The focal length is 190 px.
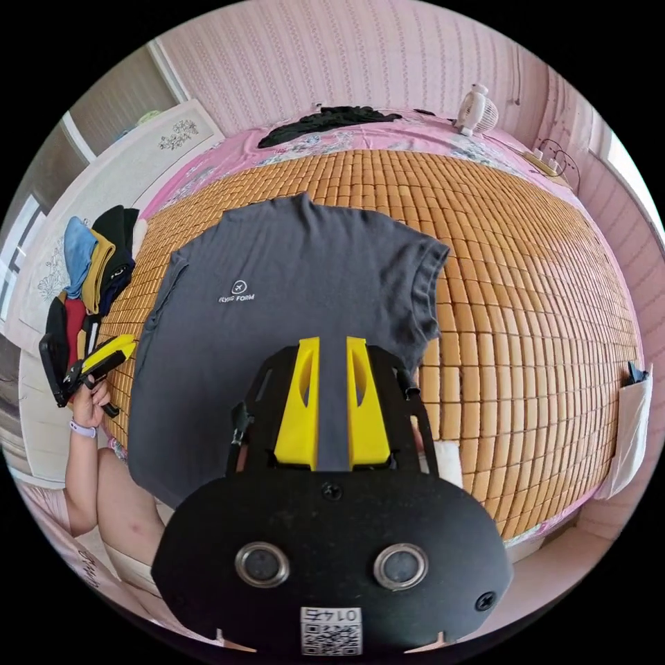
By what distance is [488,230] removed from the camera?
0.258 m

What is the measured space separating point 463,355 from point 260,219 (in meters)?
0.433

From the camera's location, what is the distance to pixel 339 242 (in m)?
0.289

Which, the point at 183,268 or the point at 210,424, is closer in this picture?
the point at 210,424

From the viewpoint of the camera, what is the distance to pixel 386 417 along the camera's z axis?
0.228 feet

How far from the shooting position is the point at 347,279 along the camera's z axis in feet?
0.858

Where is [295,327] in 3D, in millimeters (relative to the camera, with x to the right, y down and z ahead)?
(-49, -12, 247)

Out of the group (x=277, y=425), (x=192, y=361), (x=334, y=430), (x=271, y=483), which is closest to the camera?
(x=271, y=483)

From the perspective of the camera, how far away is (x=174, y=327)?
0.284m

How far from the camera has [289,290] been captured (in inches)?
10.64

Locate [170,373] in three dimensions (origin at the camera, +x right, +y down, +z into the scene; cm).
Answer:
(-27.3, 6.0, 25.3)

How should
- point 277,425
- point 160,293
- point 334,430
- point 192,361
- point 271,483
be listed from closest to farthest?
point 271,483 < point 277,425 < point 334,430 < point 192,361 < point 160,293

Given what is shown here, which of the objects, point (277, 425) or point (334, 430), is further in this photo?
point (334, 430)

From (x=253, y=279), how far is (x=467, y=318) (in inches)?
12.57

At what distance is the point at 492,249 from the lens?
0.797ft

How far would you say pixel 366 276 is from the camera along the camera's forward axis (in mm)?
259

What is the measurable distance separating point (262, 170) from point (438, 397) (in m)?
0.744

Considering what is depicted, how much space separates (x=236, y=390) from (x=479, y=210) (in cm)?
54.0

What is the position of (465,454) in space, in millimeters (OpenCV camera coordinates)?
(149, 131, 163)

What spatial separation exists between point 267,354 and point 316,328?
0.072 m

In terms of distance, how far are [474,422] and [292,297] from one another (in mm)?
282

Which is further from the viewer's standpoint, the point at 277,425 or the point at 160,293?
the point at 160,293

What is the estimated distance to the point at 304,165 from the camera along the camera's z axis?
0.426m
